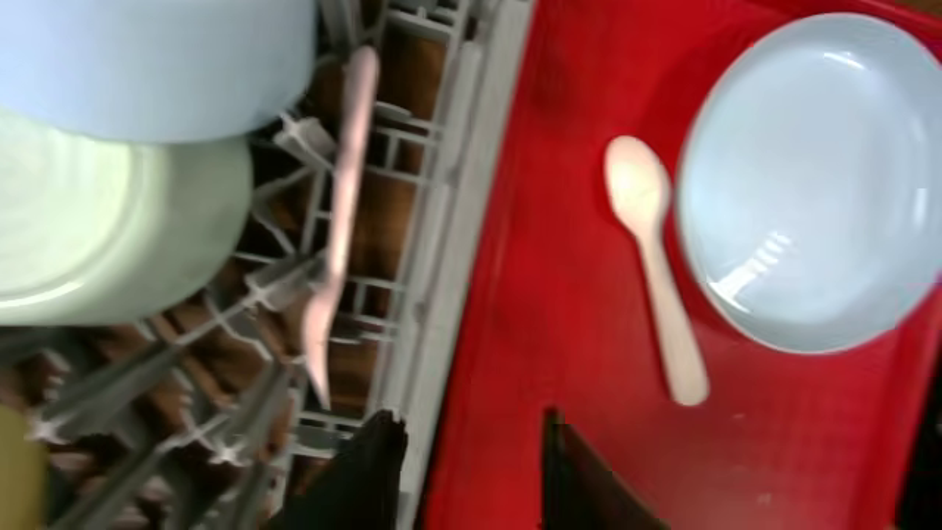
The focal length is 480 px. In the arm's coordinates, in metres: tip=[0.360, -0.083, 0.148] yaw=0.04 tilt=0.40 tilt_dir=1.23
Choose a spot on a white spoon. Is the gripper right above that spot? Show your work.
White spoon: at (636, 174)
Going straight down, the gripper lands at: (439, 356)
Offset right in the picture ~ 0.114 m
Offset up in the picture ~ 0.071 m
Picture right, in the arm's axes = (cos(yaw), sin(yaw)) = (cos(0.04), sin(0.04)) = (0.999, 0.040)
Picture up, in the arm's axes = (-sin(yaw), cos(yaw)) = (-0.040, 0.999)
Move = offset right * picture right + offset up * picture up = 0.114 * (0.999, 0.040) + 0.071 * (-0.040, 0.999) = (0.111, 0.075) m
New position = tip + move = (0.360, -0.083) + (0.111, 0.075) = (0.471, -0.008) m
Length of the move = sqrt(0.111**2 + 0.075**2) = 0.134 m
Lined up (within 0.02 m)? 0.134 >= 0.02, so no
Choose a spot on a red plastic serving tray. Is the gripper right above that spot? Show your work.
Red plastic serving tray: at (780, 457)
Going straight down, the gripper lands at: (439, 356)
Offset right in the picture ~ 0.228 m
Offset up in the picture ~ -0.101 m
Picture right, in the arm's axes = (cos(yaw), sin(yaw)) = (cos(0.04), sin(0.04)) = (0.999, 0.040)
Picture up, in the arm's axes = (-sin(yaw), cos(yaw)) = (-0.040, 0.999)
Move = offset right * picture right + offset up * picture up = 0.228 * (0.999, 0.040) + (-0.101) * (-0.040, 0.999) = (0.232, -0.092) m
New position = tip + move = (0.360, -0.083) + (0.232, -0.092) = (0.592, -0.175) m
Length of the move = sqrt(0.232**2 + (-0.092)**2) = 0.250 m
Lined up (within 0.02 m)? 0.250 >= 0.02, so no
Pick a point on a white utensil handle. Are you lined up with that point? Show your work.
White utensil handle: at (685, 373)
Going straight down, the gripper lands at: (439, 356)
Offset right in the picture ~ 0.150 m
Offset up in the picture ~ -0.040 m
Picture right, in the arm's axes = (cos(yaw), sin(yaw)) = (cos(0.04), sin(0.04)) = (0.999, 0.040)
Picture up, in the arm's axes = (-sin(yaw), cos(yaw)) = (-0.040, 0.999)
Move = offset right * picture right + offset up * picture up = 0.150 * (0.999, 0.040) + (-0.040) * (-0.040, 0.999) = (0.151, -0.034) m
New position = tip + move = (0.360, -0.083) + (0.151, -0.034) = (0.511, -0.117) m
Length of the move = sqrt(0.151**2 + (-0.034)**2) = 0.155 m
Lined up (within 0.02 m)? 0.155 >= 0.02, so no
